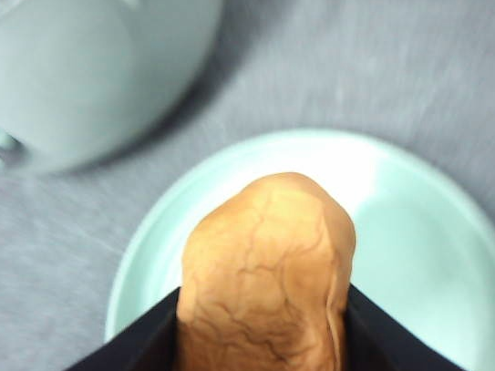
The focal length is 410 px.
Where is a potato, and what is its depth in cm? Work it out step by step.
Location: (267, 260)
Edge pixels: (180, 293), (345, 302)
Size in pixels = √((345 - 180)² + (302 - 293)²) = 165 px
Real size ≈ 4.0 cm
Distance = focal length · real size / size in pixels = 410 · 4.0 / 165 = 9.9 cm
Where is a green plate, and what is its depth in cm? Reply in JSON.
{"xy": [433, 262], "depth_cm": 21.0}
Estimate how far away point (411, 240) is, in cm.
21.6
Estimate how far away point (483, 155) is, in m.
0.226
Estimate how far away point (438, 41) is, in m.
0.253
